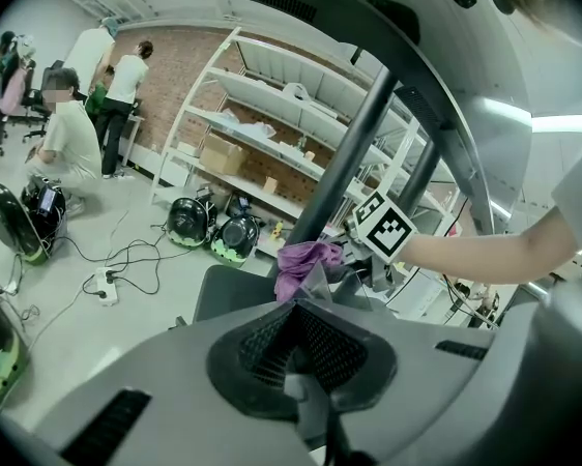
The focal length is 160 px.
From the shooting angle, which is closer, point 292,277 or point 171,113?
point 292,277

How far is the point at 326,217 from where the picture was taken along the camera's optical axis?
26.7 centimetres

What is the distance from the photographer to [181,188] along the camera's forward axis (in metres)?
1.624

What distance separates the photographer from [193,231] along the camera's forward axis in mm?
1014

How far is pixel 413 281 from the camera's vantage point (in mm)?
1690

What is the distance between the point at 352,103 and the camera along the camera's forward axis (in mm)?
1248

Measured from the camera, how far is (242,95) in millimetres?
1334

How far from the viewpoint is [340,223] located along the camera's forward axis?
2.021m

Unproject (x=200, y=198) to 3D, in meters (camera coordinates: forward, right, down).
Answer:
(1.130, -0.725, -0.272)

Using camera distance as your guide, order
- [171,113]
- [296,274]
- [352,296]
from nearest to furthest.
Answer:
[352,296] → [296,274] → [171,113]

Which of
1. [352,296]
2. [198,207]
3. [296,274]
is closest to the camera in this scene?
[352,296]

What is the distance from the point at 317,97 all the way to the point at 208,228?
6.193 ft

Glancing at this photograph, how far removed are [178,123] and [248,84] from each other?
73.1 centimetres

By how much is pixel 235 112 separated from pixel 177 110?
0.917 meters

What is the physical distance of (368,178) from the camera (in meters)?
1.858

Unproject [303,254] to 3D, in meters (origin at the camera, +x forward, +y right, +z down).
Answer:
(0.252, 0.021, 0.035)

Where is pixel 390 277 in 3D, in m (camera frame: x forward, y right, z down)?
(0.253, 0.181, 0.082)

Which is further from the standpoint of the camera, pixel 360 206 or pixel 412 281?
pixel 412 281

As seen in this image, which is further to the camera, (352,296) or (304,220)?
(304,220)

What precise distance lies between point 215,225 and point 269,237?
22.23 inches

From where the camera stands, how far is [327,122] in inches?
44.53

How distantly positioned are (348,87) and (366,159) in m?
0.773

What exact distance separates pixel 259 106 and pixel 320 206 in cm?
193.8
